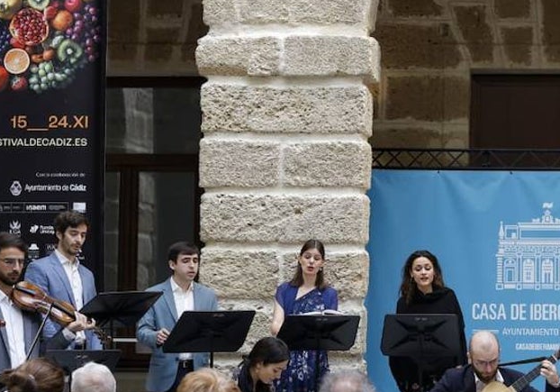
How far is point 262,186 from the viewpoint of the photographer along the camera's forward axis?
9275 mm

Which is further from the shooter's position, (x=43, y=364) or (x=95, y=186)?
(x=95, y=186)

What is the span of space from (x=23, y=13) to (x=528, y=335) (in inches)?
152

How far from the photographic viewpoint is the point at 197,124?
1232 cm

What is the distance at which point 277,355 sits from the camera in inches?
318

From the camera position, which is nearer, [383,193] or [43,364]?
[43,364]

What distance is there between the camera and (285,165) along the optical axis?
9253mm

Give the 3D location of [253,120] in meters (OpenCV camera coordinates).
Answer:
(-0.16, -0.46, 9.31)

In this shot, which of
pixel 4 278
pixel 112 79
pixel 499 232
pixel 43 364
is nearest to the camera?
pixel 43 364

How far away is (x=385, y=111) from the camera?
11.9 meters

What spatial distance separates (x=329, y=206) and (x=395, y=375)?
1.10m

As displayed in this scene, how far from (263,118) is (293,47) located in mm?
467

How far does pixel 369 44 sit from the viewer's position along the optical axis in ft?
30.5

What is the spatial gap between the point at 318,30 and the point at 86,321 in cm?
239

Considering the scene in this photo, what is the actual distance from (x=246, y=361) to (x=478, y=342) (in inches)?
50.5

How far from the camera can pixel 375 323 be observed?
10.4 metres

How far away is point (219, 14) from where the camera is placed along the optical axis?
9.42 m

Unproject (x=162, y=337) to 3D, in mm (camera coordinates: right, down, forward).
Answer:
(-651, 785, 8533)

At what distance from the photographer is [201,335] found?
825cm

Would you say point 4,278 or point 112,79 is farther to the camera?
point 112,79

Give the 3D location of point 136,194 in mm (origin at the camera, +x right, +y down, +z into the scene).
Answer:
(-1145, -13, 12333)

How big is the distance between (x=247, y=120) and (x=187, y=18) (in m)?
3.06

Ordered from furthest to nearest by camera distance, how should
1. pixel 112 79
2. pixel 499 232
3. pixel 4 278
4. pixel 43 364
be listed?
pixel 112 79 > pixel 499 232 > pixel 4 278 > pixel 43 364
